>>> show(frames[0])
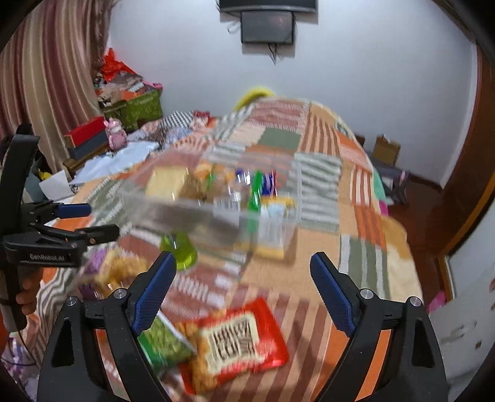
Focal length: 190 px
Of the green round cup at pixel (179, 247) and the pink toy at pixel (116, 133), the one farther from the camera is the pink toy.
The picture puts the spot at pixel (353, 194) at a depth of sixteen inches.
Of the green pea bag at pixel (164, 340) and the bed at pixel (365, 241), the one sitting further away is the bed.
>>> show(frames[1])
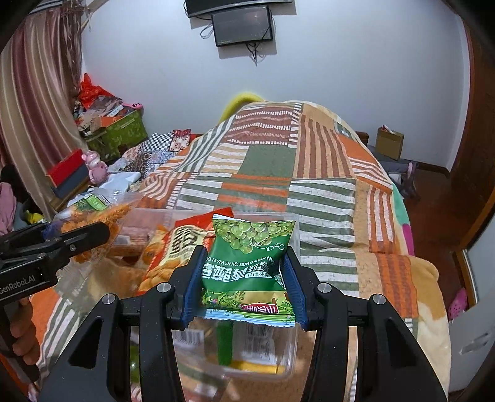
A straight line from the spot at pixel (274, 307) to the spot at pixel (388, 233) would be twelve inches long.
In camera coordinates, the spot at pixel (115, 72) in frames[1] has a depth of forty-seven inches.
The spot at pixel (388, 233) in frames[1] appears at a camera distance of ten inches.
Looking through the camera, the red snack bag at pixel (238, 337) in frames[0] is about six inches away.
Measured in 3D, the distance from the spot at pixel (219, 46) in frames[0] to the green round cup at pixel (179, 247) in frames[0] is sixty-five inches.
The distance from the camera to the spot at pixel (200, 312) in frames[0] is seven inches.
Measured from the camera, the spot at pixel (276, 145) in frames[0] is nineteen inches away.
